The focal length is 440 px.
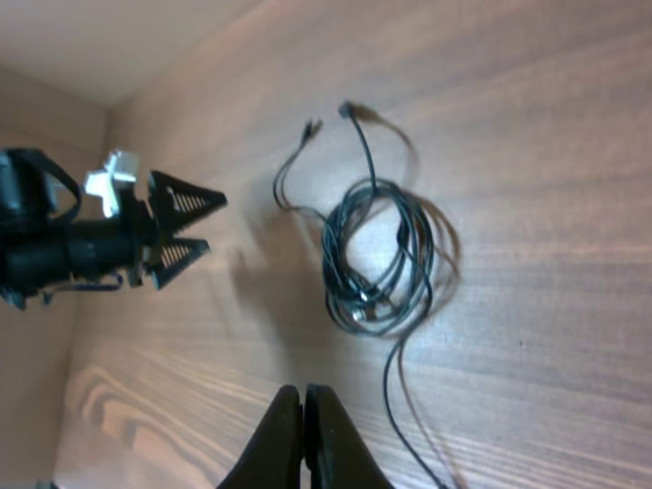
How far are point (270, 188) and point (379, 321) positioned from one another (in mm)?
222

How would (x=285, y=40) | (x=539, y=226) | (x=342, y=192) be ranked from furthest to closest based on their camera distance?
(x=285, y=40) → (x=342, y=192) → (x=539, y=226)

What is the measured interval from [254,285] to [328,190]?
5.71 inches

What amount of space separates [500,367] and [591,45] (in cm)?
23.4

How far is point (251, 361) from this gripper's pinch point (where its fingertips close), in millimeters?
420

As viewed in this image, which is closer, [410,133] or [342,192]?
[410,133]

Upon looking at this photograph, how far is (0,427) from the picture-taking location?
0.796 m

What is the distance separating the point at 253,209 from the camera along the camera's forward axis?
541 mm

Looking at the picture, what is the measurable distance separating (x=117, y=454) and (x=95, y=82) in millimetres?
696

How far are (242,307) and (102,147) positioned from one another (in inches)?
25.67

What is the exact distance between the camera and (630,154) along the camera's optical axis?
0.285 metres

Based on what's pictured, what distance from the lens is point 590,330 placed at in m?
0.283

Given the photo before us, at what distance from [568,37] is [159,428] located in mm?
640

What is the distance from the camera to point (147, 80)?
0.846 m

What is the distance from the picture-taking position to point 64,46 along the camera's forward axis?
747 millimetres

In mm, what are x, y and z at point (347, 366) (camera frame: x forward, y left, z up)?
(406, -19, -111)

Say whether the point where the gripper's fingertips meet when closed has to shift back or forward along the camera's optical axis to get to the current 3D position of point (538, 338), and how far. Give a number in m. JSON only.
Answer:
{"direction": "forward", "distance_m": 0.207}

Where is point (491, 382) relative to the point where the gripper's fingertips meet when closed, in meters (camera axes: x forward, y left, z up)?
(0.224, -0.121, -0.064)

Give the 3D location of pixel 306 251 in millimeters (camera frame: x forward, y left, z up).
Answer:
(467, 21, -8)

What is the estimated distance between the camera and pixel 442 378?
34.3 cm

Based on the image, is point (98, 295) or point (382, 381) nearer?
point (382, 381)

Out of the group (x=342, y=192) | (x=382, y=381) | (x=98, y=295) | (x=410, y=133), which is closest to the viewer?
(x=382, y=381)

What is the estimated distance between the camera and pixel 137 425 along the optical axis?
645mm

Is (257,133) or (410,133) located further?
(257,133)

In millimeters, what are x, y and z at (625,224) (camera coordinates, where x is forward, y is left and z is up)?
(281, -187, 12)

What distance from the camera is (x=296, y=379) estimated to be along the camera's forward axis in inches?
17.53

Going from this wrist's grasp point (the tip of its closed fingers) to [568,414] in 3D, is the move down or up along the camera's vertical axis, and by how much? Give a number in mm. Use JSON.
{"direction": "down", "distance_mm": 73}
